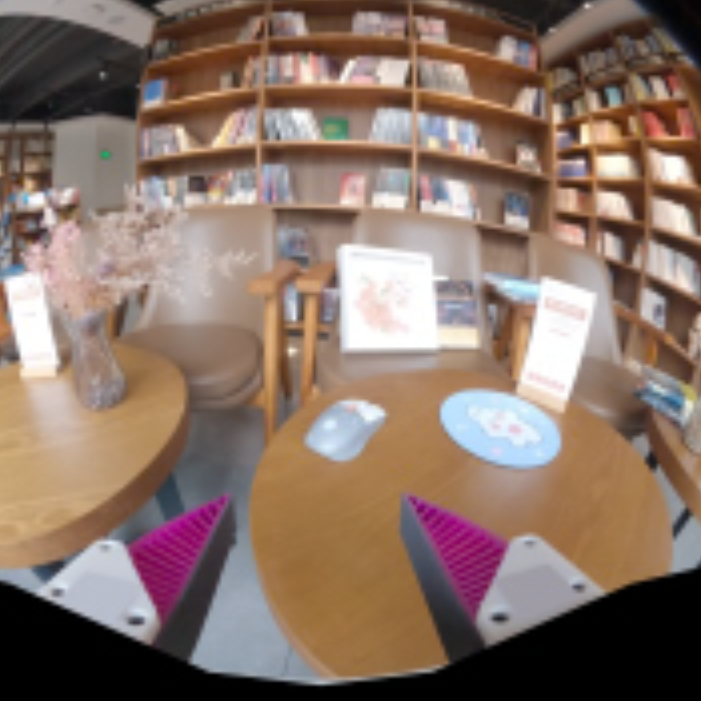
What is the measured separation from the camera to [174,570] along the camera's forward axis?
0.081 meters

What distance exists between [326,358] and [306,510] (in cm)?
58.3

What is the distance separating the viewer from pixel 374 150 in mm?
1780

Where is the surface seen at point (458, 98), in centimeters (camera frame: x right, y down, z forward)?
(63.9, -141.5, 150.3)

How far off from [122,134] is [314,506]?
6886 mm

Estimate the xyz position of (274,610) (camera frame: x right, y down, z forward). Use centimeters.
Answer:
(-5.8, 21.4, 22.5)

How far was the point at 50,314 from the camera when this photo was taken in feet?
1.595

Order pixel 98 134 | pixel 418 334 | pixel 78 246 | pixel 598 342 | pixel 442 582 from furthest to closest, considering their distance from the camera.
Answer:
pixel 98 134 > pixel 598 342 > pixel 418 334 > pixel 78 246 > pixel 442 582

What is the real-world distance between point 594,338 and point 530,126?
4.947 feet

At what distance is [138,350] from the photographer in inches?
25.33

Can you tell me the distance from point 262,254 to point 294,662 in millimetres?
1156

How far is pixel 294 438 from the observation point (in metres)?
0.434

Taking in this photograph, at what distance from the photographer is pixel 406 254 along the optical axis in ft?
3.213

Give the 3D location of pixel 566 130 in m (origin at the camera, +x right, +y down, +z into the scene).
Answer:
(2.372, -2.365, 2.569)

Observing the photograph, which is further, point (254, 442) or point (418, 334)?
point (254, 442)

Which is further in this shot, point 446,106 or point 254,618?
point 446,106

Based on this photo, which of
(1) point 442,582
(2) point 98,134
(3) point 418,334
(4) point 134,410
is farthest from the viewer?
(2) point 98,134

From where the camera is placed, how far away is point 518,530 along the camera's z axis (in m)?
0.307

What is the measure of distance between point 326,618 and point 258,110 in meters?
2.121

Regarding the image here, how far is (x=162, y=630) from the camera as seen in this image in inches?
2.11

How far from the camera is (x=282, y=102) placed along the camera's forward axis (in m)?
1.740

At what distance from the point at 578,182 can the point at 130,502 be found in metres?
3.906

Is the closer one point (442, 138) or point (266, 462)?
point (266, 462)
